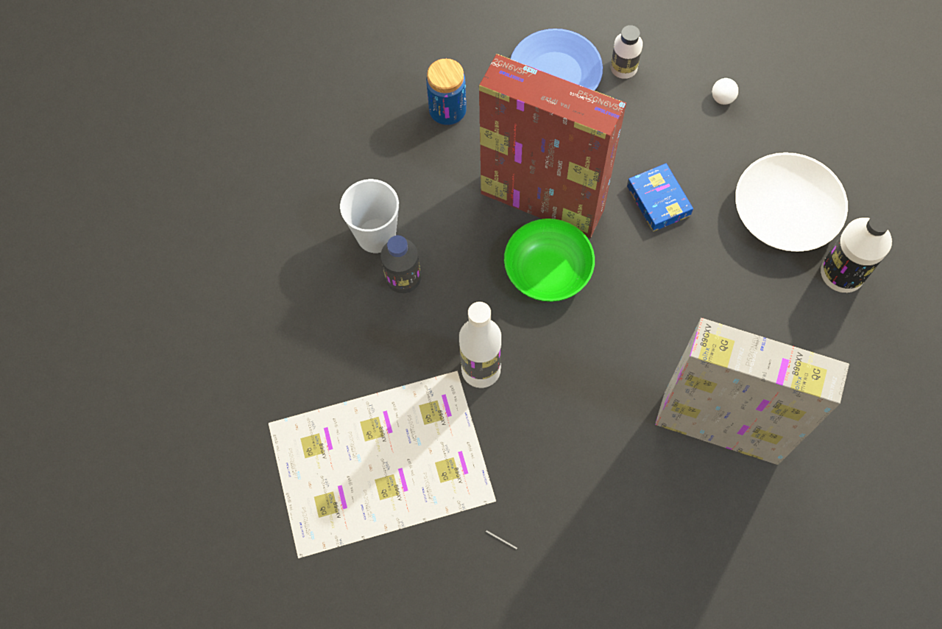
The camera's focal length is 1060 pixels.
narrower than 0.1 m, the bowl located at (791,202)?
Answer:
no
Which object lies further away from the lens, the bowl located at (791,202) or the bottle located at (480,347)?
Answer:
The bowl is the farther one.
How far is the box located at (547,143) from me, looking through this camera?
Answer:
Looks like 1.52 m.
